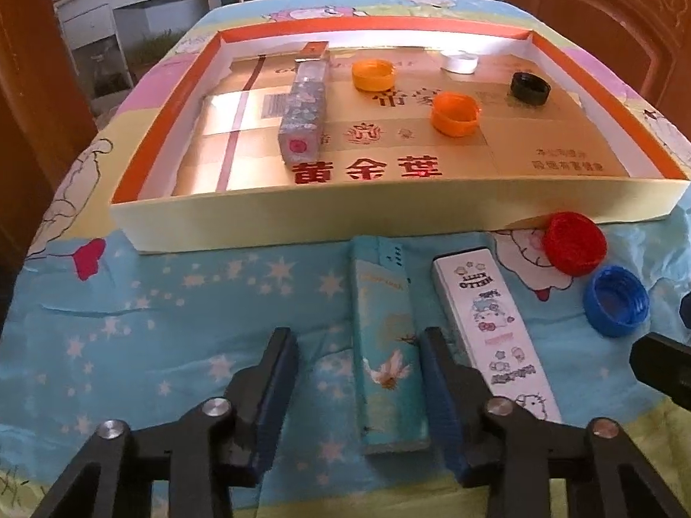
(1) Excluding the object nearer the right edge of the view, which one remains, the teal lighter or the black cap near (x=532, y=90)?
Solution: The teal lighter.
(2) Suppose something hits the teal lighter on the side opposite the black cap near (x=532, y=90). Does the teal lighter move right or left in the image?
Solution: Right.
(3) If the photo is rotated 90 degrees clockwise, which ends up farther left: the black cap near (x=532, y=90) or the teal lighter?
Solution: The teal lighter.
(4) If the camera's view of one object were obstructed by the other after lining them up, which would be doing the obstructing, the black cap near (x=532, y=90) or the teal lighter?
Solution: The teal lighter.
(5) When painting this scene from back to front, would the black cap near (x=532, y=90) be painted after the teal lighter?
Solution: No.
